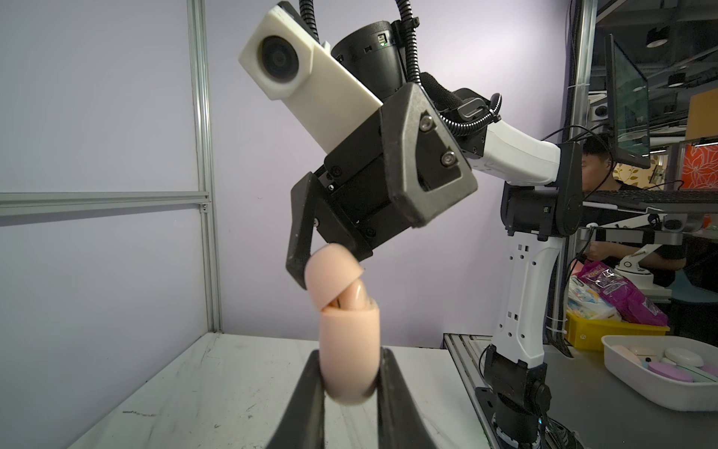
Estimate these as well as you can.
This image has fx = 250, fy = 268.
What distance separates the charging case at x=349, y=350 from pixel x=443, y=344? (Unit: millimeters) 787 millimeters
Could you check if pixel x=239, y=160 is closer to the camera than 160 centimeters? yep
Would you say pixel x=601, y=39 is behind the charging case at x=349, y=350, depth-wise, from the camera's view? yep
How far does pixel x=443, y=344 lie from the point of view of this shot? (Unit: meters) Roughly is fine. 0.75 meters
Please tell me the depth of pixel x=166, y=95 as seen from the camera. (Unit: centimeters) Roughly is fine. 63 centimeters
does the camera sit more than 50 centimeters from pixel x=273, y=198 yep
